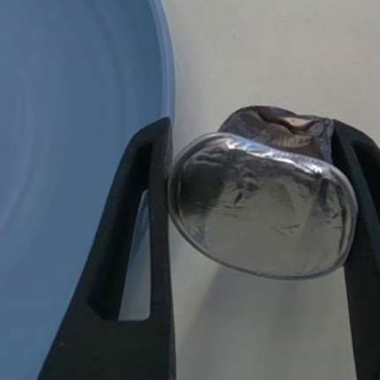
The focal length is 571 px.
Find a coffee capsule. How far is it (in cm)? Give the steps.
Pixel: (264, 215)
Edges: (168, 192), (353, 192)
Apparent span = 353 - 168 = 185 px
Real span ≈ 3.3 cm
Distance = focal length * real span / apparent span = 571 * 3.3 / 185 = 10.2 cm
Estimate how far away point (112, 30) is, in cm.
16.3
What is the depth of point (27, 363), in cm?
13.1
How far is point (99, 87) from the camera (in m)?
0.159
